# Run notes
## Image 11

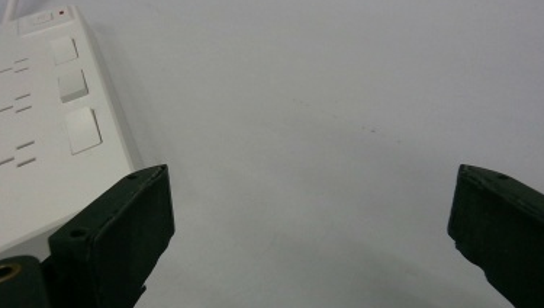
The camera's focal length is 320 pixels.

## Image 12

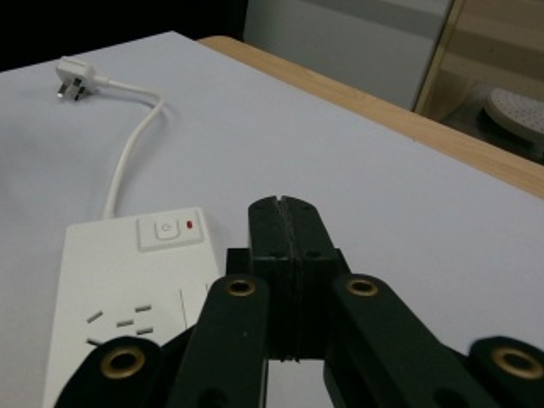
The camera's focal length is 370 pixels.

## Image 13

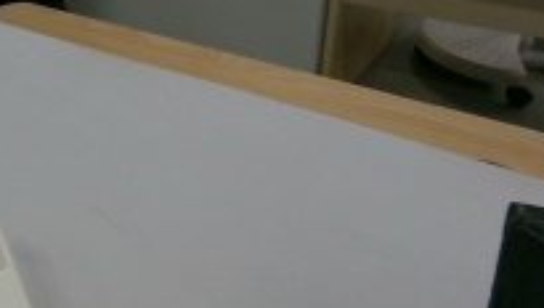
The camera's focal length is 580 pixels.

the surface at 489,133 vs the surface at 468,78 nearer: The surface at 489,133
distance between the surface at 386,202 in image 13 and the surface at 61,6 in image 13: 60 inches
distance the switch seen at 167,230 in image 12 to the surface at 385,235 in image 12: 6 inches
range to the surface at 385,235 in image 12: 11 inches
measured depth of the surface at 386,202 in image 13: 14 inches
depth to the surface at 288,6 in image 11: 11 inches
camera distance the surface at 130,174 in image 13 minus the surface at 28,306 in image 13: 5 inches
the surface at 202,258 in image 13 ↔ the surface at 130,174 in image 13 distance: 3 inches
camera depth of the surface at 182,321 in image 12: 7 inches
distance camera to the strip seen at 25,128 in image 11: 6 inches
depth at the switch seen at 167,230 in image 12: 8 inches
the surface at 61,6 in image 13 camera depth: 64 inches
